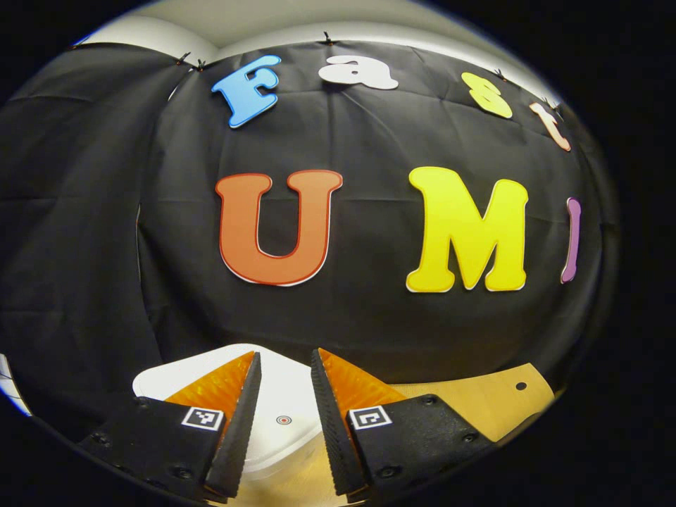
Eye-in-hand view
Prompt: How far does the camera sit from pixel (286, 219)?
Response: about 49.2 cm

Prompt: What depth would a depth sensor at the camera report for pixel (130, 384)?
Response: about 36.4 cm

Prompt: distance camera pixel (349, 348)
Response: about 48.2 cm

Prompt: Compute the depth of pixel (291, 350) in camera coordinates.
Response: about 48.4 cm

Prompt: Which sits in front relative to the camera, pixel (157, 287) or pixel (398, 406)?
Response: pixel (398, 406)

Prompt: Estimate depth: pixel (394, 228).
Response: about 46.7 cm

